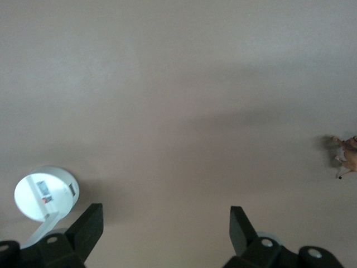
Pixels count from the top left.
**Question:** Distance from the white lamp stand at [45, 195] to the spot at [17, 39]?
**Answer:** 31.2 cm

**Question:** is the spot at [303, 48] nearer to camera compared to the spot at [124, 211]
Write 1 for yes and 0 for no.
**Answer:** 1

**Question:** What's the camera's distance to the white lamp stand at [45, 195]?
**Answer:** 45.5 cm

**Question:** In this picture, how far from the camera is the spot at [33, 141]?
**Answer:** 45.4 cm

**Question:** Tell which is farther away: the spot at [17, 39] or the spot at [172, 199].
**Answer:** The spot at [172, 199]

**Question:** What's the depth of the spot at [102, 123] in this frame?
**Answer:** 45.2 cm

